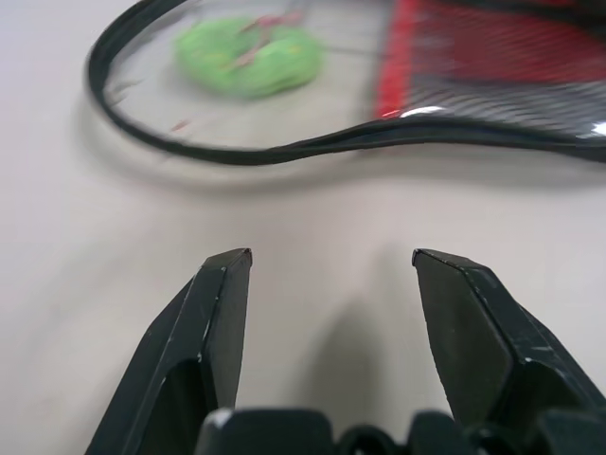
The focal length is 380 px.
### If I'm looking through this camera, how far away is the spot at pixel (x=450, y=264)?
0.084 meters

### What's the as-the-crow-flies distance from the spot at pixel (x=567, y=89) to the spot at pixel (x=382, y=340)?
0.142 meters

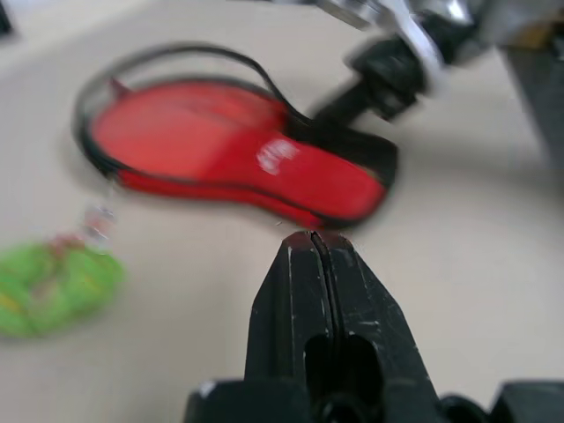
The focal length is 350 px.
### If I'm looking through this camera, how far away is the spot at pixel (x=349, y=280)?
0.070 meters

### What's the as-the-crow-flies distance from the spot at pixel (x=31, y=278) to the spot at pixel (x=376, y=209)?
0.213 meters

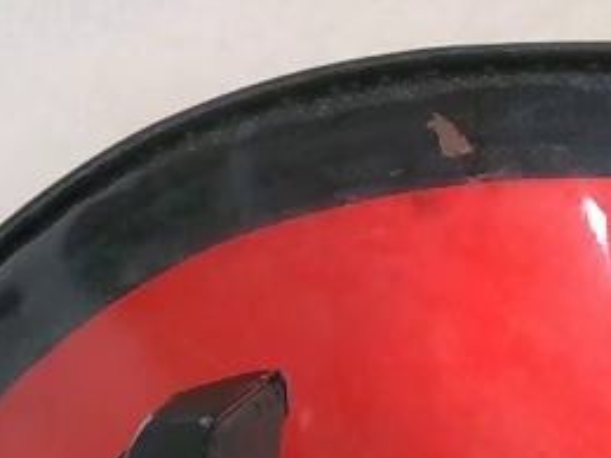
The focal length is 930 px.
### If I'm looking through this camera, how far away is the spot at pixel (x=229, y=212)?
0.131 meters

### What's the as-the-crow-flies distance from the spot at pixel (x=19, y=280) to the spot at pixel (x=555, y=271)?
0.070 meters

